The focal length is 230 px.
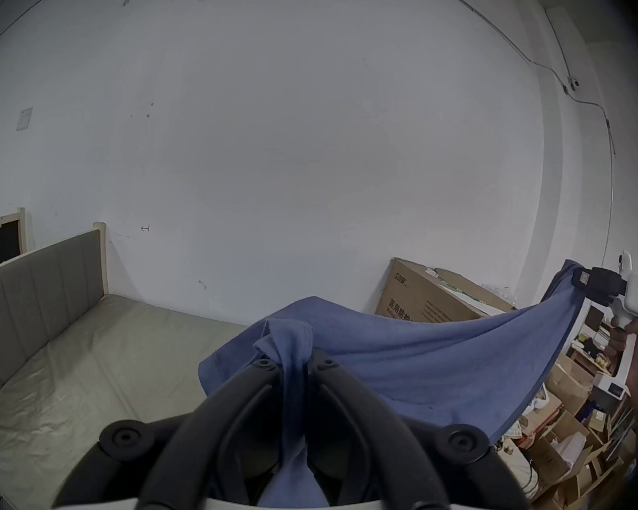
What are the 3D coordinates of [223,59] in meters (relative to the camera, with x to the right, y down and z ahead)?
(-0.409, -0.908, 0.721)

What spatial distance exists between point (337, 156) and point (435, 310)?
76.4cm

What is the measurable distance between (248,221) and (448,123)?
1180mm

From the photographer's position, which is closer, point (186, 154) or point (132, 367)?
point (132, 367)

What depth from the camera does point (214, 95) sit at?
770 millimetres

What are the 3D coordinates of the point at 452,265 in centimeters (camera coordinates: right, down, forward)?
(81.6, 6.4, 124.9)

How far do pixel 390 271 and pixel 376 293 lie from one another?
0.144 metres

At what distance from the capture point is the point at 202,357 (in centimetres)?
75.6

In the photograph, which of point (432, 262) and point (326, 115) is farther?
point (432, 262)

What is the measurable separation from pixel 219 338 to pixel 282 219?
1.999ft

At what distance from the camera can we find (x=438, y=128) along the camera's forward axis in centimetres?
99.3

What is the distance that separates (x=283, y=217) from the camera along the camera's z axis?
991mm

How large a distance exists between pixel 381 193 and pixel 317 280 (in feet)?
1.708

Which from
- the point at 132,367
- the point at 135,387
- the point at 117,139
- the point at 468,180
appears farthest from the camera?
the point at 468,180

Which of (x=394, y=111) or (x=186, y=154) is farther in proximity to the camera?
(x=394, y=111)

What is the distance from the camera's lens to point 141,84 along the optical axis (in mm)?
652

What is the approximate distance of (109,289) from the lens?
34.92 inches

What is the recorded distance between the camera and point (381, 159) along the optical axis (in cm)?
99.4

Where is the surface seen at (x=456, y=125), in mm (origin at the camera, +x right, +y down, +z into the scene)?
(791, -717, 1001)

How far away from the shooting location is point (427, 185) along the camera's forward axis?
3.520ft

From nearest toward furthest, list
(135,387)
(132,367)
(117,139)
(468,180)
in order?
(135,387) < (132,367) < (117,139) < (468,180)

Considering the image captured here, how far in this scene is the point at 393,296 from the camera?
1090 mm

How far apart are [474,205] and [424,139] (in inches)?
20.37
